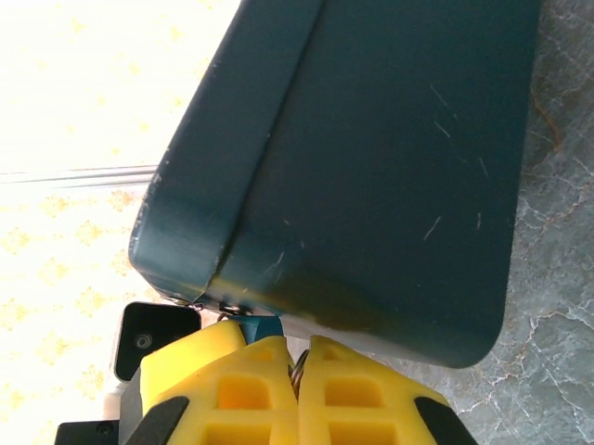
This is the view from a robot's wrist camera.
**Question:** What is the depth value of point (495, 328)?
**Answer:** Roughly 3.1 inches.

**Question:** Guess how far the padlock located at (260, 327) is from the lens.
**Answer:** Roughly 4.5 inches.

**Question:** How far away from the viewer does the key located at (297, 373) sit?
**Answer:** Roughly 2.8 inches.

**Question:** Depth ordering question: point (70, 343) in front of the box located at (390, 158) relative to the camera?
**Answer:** No.

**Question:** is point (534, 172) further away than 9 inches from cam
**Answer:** No.

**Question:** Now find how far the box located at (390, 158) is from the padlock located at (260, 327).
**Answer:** Roughly 2.6 inches.

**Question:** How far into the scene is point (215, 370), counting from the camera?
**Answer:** Roughly 2.9 inches.

